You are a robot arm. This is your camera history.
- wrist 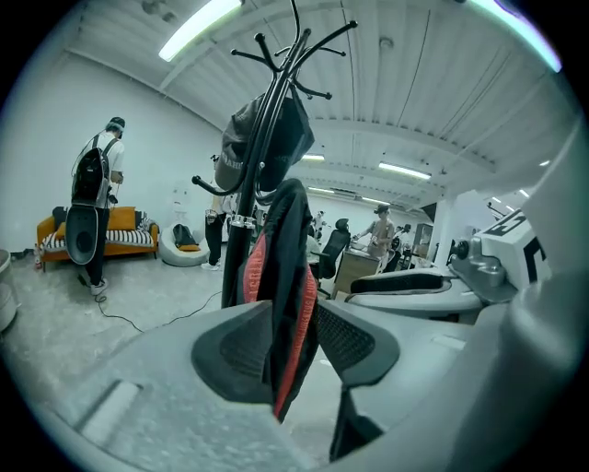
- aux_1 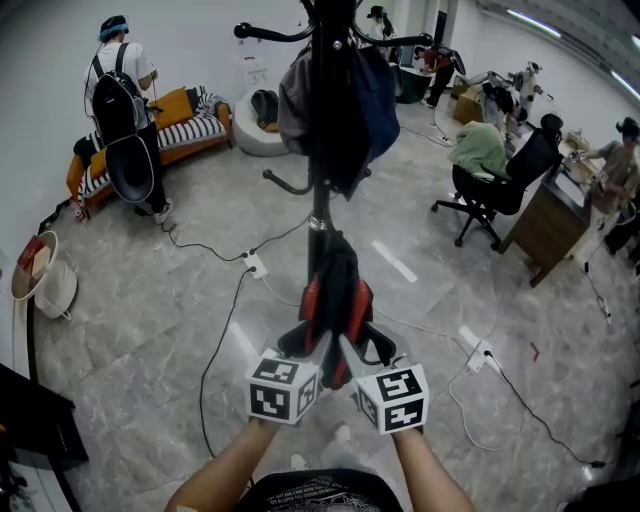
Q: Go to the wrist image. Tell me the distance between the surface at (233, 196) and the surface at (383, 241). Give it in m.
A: 2.54
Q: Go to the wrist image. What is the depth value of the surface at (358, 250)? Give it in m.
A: 2.14
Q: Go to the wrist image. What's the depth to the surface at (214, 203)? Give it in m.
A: 1.74
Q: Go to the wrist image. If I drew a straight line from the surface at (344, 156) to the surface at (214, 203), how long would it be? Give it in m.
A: 3.17
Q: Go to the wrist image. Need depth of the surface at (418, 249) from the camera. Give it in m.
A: 3.39
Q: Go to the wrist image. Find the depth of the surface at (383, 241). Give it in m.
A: 2.20
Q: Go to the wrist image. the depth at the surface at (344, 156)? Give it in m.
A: 3.14
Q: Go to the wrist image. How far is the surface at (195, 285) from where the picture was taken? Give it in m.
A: 1.44
